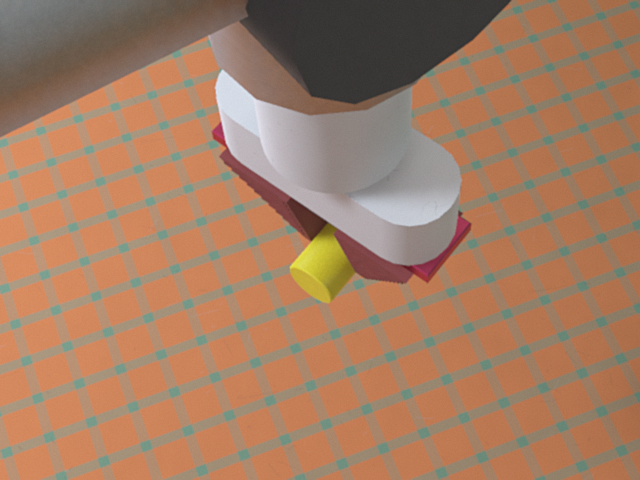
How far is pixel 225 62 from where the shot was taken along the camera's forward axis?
1.072 ft

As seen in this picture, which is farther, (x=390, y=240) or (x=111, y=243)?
(x=111, y=243)

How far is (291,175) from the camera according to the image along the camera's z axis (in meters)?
0.38

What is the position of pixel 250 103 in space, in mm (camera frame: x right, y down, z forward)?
(-22, -43, 401)

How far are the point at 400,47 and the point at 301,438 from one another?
0.37 metres

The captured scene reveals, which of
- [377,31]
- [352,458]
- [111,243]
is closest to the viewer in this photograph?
[377,31]

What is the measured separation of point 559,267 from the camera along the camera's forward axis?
2.149 ft

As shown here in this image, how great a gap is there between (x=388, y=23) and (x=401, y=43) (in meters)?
0.01

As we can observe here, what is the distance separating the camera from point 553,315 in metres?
0.64

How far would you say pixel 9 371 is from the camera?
2.075 ft

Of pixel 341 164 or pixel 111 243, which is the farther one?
pixel 111 243

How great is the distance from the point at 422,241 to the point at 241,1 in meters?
0.15

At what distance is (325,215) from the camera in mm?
409

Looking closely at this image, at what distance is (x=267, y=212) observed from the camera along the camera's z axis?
0.67 meters

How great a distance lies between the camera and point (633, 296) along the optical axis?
0.65 meters

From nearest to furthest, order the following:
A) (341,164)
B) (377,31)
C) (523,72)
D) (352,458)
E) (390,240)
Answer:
(377,31) < (341,164) < (390,240) < (352,458) < (523,72)

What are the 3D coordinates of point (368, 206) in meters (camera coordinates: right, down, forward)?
(0.015, -0.010, 0.383)

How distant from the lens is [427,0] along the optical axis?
0.27 m

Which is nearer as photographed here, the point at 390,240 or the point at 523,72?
the point at 390,240

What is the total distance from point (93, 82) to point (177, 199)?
1.440ft

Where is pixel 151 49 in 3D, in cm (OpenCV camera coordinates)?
(-3.2, -3.6, 24.2)

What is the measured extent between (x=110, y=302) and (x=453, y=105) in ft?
0.70

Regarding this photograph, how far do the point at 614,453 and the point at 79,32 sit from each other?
45.1 cm
